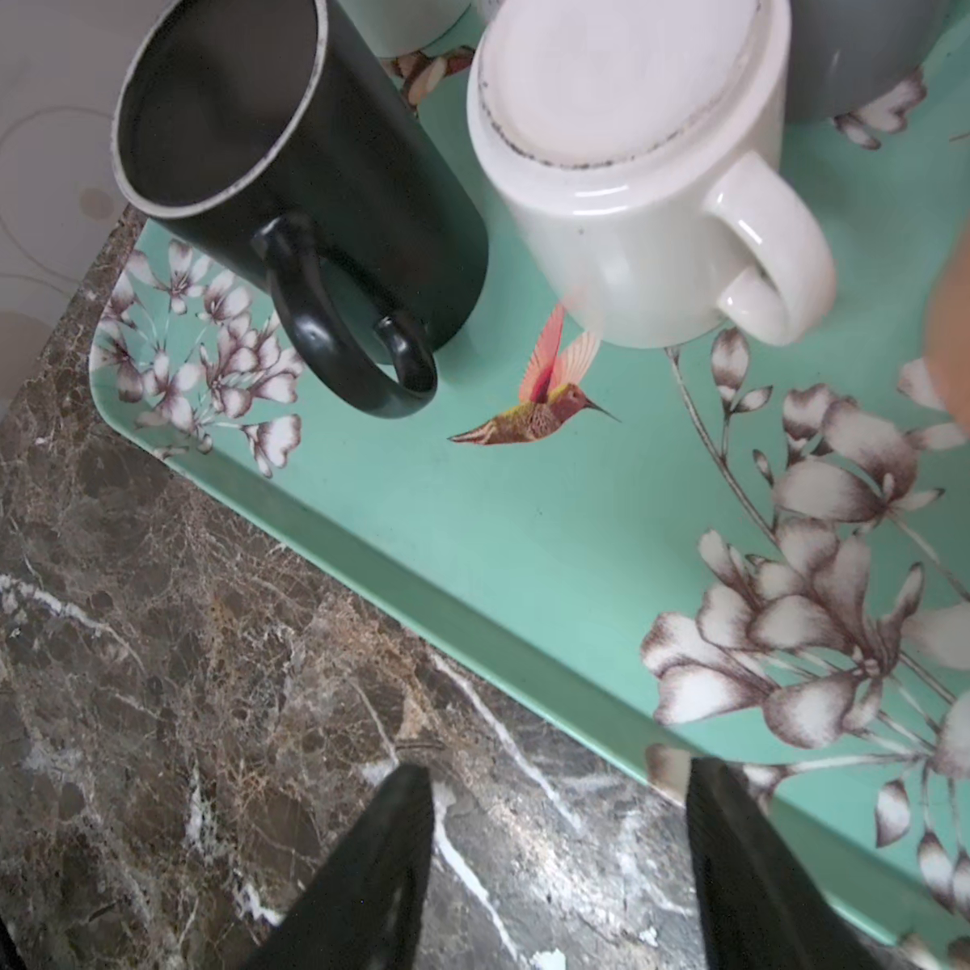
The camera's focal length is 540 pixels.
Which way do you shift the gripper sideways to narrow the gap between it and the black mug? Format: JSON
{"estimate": "left"}
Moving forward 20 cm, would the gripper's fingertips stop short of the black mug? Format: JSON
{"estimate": false}
